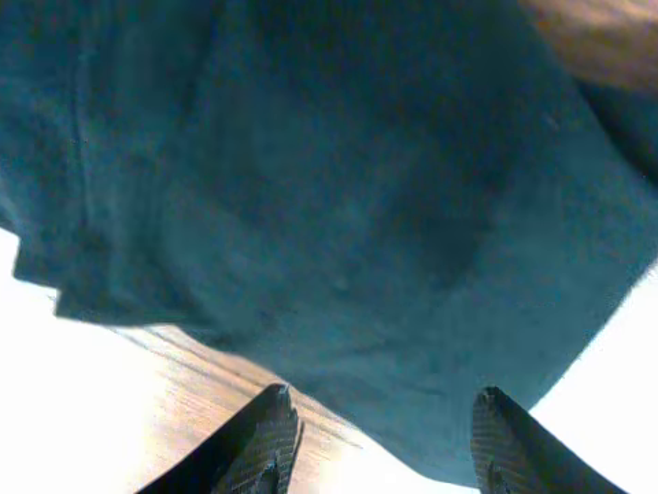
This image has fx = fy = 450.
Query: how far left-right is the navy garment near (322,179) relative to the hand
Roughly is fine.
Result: Left: 0.02 m
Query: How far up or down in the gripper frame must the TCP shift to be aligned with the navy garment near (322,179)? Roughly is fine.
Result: Up: 0.03 m
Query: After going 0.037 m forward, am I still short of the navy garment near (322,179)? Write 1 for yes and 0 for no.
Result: 1
